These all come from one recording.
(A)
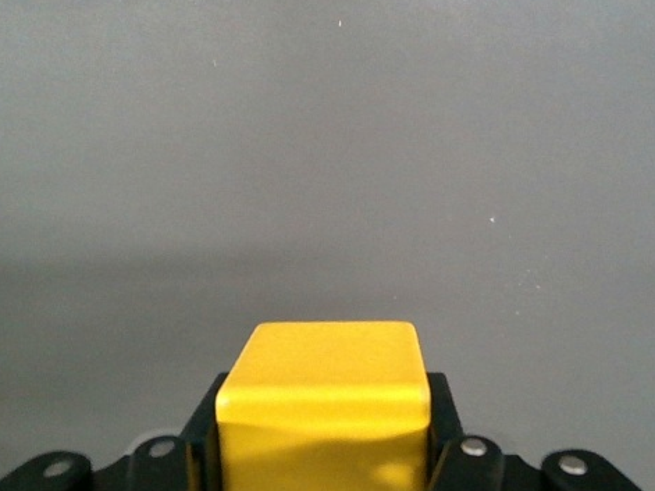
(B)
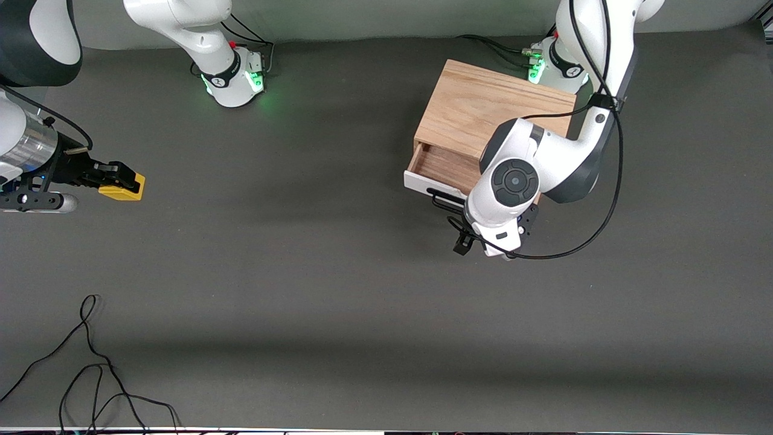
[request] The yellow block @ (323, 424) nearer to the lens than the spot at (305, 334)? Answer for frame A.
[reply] Yes.
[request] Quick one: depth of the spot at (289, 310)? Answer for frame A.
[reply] 564 mm.
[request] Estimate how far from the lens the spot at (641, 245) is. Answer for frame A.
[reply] 515 mm.
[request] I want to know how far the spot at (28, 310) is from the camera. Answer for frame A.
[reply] 589 mm.
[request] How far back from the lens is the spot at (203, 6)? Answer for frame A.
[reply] 486 mm.
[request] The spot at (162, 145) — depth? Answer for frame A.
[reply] 526 mm.
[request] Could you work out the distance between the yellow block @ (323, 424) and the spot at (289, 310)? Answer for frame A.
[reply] 445 mm.
